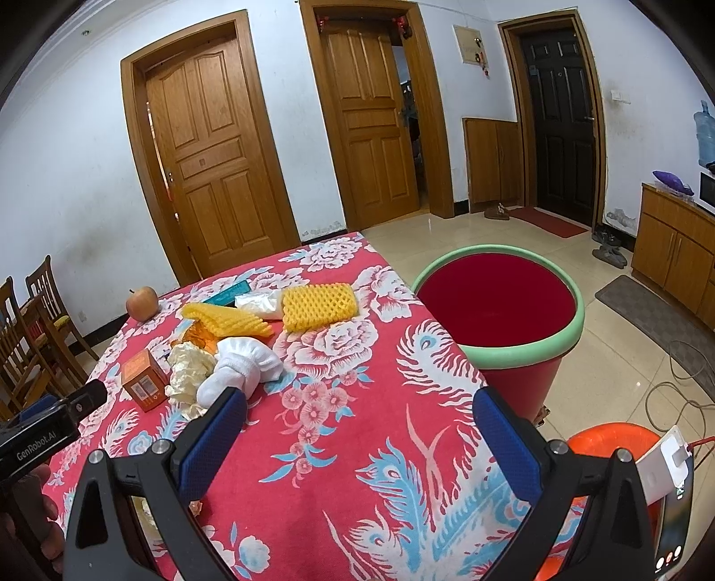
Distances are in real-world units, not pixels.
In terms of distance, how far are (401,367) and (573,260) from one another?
5.755 ft

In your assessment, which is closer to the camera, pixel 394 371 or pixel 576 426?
pixel 394 371

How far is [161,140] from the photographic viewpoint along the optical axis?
136.1cm

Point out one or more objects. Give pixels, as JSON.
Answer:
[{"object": "phone", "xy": [670, 514]}, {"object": "cabinet", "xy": [670, 255]}, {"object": "orange stool", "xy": [617, 440]}]

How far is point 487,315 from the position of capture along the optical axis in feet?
1.502

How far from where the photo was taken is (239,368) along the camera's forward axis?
7.95 inches

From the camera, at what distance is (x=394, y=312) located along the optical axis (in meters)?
0.295

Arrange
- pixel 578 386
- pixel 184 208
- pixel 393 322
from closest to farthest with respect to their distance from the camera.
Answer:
pixel 393 322
pixel 578 386
pixel 184 208

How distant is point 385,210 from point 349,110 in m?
0.961

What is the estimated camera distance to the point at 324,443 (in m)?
0.179

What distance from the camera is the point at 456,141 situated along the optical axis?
1882 mm

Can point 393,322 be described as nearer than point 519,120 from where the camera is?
Yes

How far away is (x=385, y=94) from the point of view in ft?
5.974

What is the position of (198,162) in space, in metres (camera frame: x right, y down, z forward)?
(-1.193, -1.102, 1.572)

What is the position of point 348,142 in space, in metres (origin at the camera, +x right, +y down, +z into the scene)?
(-0.075, -1.330, 1.877)

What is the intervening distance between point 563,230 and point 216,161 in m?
2.757

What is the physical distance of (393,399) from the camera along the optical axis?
0.202 meters

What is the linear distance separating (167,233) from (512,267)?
6.587 feet
